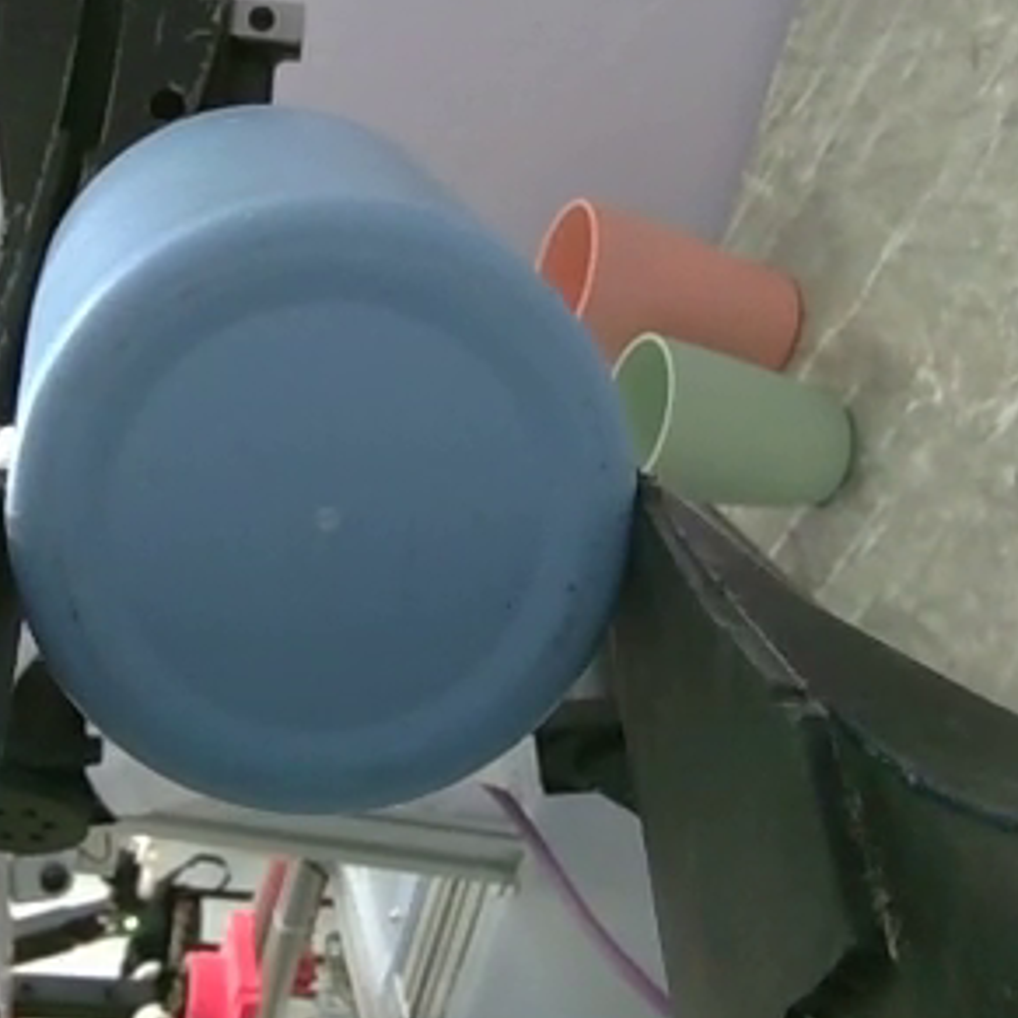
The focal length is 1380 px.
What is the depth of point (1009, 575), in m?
0.542
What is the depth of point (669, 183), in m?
0.860
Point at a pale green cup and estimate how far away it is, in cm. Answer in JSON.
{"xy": [732, 432], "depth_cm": 63.9}
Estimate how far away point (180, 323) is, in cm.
12.2
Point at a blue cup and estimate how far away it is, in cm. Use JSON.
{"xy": [320, 502], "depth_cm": 12.7}
